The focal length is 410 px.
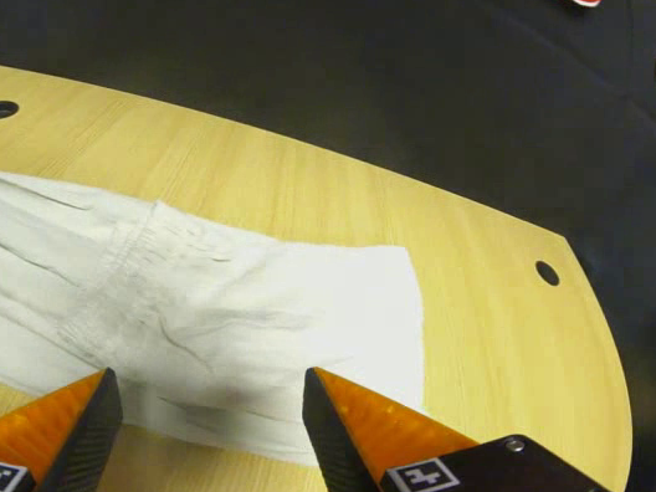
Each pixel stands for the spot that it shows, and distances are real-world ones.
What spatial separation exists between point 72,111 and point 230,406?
468 millimetres

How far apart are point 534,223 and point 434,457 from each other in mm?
695

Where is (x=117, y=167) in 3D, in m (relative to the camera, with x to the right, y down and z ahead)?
(-0.225, -0.096, 0.378)

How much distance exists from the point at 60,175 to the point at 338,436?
37.8 centimetres

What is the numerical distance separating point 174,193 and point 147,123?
16.8cm

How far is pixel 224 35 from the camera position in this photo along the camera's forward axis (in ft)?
1.414

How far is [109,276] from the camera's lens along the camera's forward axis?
270 millimetres

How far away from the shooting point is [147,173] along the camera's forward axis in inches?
15.42

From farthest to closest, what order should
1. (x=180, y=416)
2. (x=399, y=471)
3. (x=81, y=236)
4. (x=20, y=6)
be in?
(x=20, y=6)
(x=81, y=236)
(x=180, y=416)
(x=399, y=471)

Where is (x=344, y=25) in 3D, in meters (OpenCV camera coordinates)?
(0.039, -0.293, 0.413)

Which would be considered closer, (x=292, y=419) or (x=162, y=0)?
(x=292, y=419)

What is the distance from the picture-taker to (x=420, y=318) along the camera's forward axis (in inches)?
13.81

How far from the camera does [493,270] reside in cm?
53.1

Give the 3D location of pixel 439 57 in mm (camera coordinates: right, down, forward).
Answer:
(156, -254, 438)

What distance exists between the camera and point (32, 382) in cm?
18.9

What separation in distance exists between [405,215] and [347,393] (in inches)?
16.90

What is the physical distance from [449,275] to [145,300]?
35.7 centimetres

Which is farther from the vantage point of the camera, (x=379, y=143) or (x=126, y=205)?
(x=379, y=143)

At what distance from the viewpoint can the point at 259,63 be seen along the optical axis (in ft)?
1.537

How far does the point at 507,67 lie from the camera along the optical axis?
0.433 meters

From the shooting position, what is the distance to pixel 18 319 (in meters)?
0.210

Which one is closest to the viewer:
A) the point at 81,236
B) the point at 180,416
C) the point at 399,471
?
the point at 399,471

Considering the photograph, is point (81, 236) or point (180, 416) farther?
point (81, 236)
